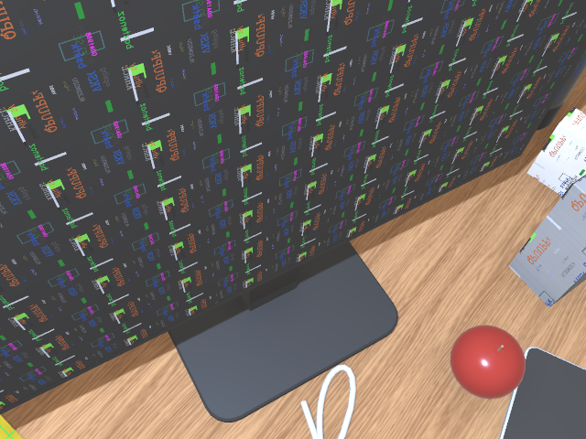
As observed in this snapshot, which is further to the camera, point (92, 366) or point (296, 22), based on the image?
point (92, 366)

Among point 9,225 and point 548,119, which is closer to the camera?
point 9,225

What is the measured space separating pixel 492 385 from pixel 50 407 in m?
0.41

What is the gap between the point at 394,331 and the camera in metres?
0.62

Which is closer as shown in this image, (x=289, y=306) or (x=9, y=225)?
(x=9, y=225)

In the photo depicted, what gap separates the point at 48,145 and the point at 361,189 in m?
0.28

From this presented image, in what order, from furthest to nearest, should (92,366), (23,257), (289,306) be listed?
(289,306)
(92,366)
(23,257)

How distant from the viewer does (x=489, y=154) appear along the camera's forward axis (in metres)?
0.59

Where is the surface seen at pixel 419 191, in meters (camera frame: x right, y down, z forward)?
(0.123, -0.027, 0.572)

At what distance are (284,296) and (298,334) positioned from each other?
4.4 cm

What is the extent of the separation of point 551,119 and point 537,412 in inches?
15.29

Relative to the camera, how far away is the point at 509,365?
54.1 centimetres

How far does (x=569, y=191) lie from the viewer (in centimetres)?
53.8

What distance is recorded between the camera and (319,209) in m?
0.49

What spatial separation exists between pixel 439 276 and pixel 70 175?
0.45m

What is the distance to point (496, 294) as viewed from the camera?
0.65 meters

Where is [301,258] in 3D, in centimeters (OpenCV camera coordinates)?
(0.8, 3.6, 54.8)

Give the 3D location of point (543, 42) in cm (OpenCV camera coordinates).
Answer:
(19.8, -14.0, 46.6)

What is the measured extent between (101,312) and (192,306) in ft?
0.30

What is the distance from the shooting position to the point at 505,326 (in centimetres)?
62.8

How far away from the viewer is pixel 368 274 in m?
0.64

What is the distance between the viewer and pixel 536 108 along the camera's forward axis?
0.56m

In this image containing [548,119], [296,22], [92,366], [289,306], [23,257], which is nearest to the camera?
[296,22]
